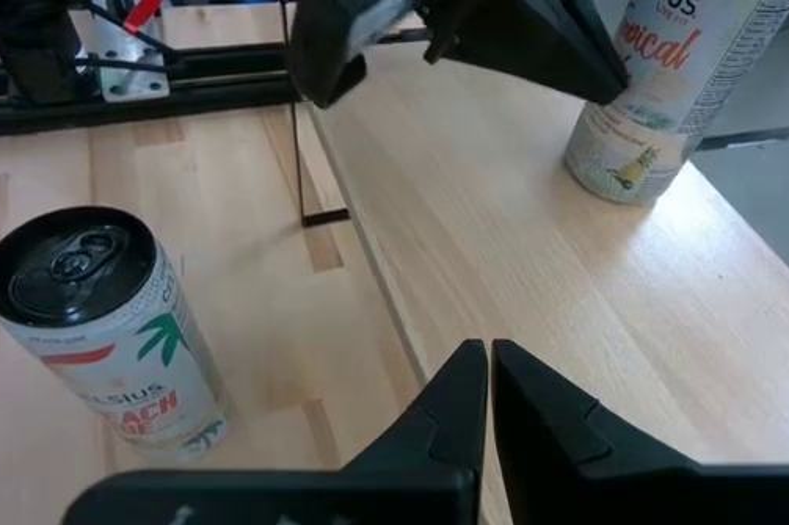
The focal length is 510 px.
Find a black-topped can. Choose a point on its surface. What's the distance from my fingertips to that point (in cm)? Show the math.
Where the fingertips would meet: at (498, 365), depth ≈ 10.9 cm
Black-topped can: at (80, 287), depth ≈ 17.8 cm
Ahead = object depth - fingertip depth = 17.8 - 10.9 = 6.9 cm
Right of the fingertips ≈ -14.0 cm
Down from the fingertips ≈ -1.5 cm
Total distance = √(ahead² + right² + down²) = √(6.9² + (-14.0)² + (-1.5)²) = 15.7 cm
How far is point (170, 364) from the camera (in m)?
0.215
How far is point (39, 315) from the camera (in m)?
0.170
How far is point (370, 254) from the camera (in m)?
0.221
